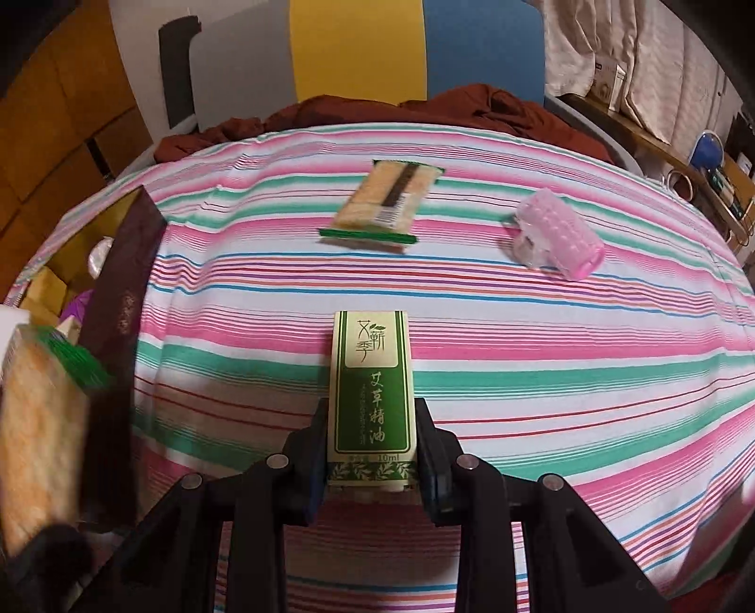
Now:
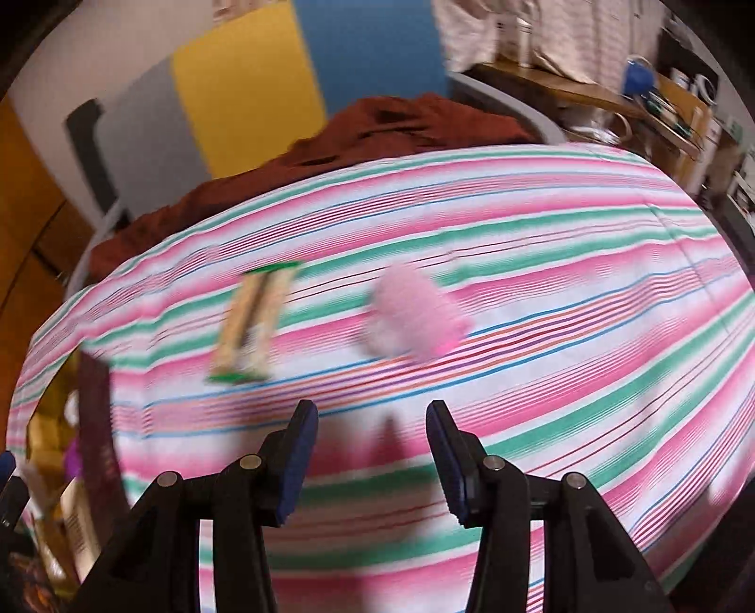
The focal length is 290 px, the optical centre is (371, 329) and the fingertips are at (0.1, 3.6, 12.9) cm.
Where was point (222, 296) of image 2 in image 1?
[342, 178]
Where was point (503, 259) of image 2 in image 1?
[610, 233]
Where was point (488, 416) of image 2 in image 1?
[609, 342]
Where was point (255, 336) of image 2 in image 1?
[405, 201]
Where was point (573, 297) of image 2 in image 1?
[660, 281]
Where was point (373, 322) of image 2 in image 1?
[514, 236]
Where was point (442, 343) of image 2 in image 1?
[579, 270]
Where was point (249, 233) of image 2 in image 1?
[373, 142]
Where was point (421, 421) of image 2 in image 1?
[562, 328]
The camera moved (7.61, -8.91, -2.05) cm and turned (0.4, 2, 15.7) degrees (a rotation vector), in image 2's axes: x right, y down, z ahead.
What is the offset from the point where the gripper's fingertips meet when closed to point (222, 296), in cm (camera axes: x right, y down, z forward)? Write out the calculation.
Same point in image 1: (342, 178)
Lens distortion: too large to triangulate
Depth by eye ≈ 25.5 cm
Right of the camera ≈ -14.4 cm
Down from the camera ≈ -3.2 cm
Offset = (right, down, depth) - fingertips = (-14.4, -3.2, 25.5) - (0.1, 3.6, 12.9) = (-14.5, -6.8, 12.6) cm
Would closing now pinch that exact spot? no
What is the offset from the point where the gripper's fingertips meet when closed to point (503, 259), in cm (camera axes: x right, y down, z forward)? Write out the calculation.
Same point in image 1: (610, 233)
Lens distortion: too large to triangulate
Depth by eye ≈ 22.6 cm
Right of the camera ≈ 11.4 cm
Down from the camera ≈ -6.0 cm
Offset = (right, down, depth) - fingertips = (11.4, -6.0, 22.6) - (0.1, 3.6, 12.9) = (11.3, -9.6, 9.7) cm
Would closing now pinch that exact spot? no
